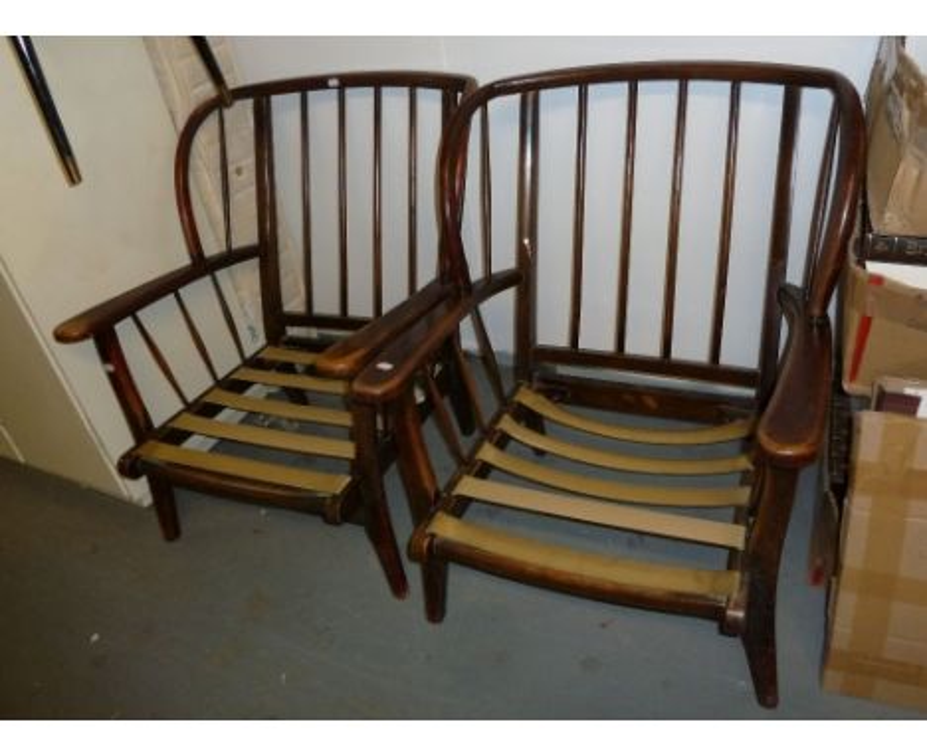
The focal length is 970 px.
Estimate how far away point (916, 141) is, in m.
1.13
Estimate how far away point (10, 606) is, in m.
1.68
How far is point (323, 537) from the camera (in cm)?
174.9
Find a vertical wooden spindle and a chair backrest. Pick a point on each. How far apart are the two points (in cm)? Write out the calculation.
Vertical wooden spindle: at (779, 240), depth ~ 143.4 cm
Chair backrest: at (654, 208), depth ~ 171.8 cm
Offset in the image plane ~ 16.0 cm
Depth offset = 171.8 - 143.4 = 28.4 cm
Straight-line distance = sqrt(offset in the image plane**2 + depth offset**2) = sqrt(16.0**2 + 28.4**2) = 32.6 cm
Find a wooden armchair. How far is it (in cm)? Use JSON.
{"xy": [620, 382], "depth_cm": 162.2}
